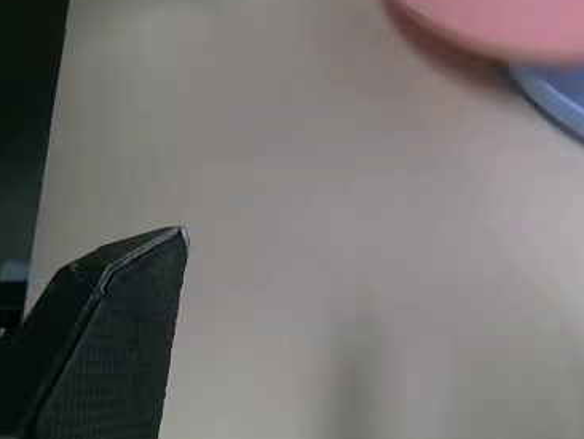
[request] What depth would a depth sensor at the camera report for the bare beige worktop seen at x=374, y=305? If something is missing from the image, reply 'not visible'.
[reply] Its depth is about 22.2 cm.
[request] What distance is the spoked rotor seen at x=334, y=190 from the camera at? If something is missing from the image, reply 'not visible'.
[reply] not visible
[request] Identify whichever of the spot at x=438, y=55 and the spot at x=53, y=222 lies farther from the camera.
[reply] the spot at x=438, y=55
